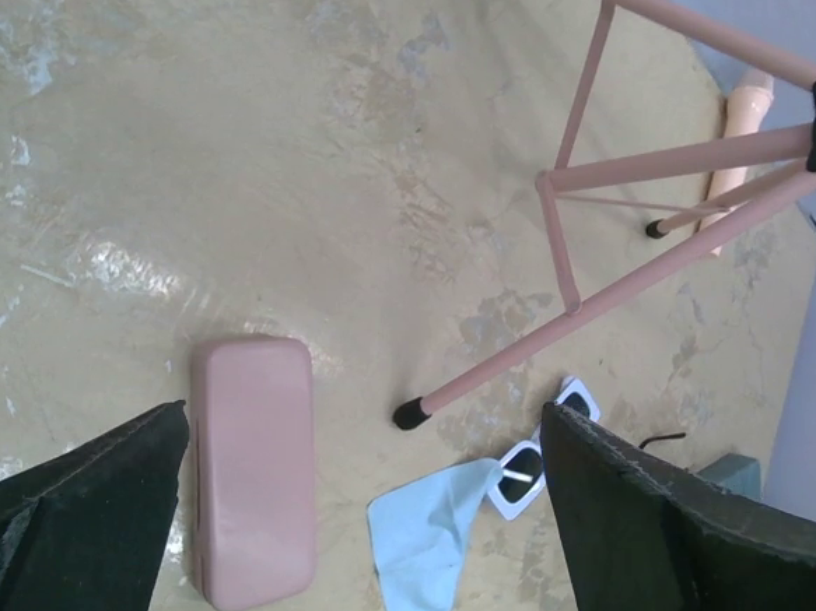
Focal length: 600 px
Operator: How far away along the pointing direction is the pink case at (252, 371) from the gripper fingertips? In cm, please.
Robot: 13.1 centimeters
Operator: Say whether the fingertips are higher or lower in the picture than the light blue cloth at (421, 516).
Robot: higher
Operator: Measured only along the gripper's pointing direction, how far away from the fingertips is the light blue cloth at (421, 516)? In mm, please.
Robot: 114 millimeters
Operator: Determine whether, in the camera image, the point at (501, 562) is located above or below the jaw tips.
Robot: below
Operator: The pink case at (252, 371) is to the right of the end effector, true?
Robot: no
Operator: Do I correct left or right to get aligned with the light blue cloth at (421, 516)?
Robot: right
